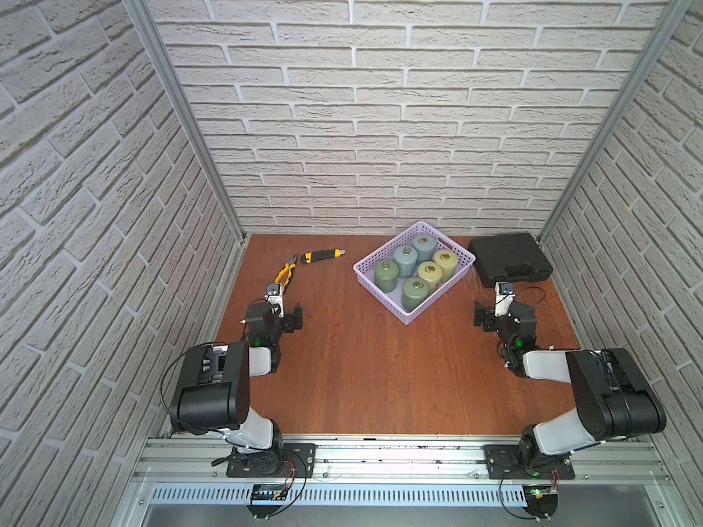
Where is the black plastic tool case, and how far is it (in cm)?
(506, 258), 109.7 cm
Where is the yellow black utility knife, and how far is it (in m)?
(318, 254), 1.154 m
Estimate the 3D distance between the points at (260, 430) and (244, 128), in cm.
81.3
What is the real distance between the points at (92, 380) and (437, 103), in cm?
102.0
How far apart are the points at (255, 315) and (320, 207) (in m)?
0.553
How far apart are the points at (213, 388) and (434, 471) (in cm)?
56.2
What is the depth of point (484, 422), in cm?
81.8
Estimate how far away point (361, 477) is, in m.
0.745
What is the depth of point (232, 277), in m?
1.130
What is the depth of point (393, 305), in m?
0.937
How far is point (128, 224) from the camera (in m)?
0.695
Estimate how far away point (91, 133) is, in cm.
60.0
